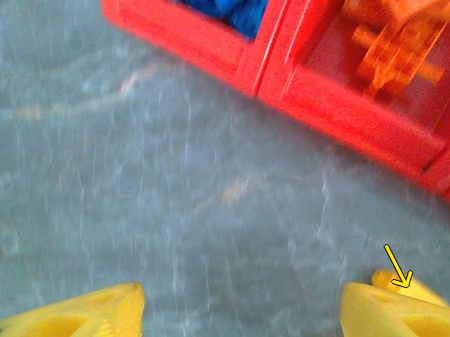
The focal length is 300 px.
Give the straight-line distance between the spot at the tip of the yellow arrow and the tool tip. 11.0 cm
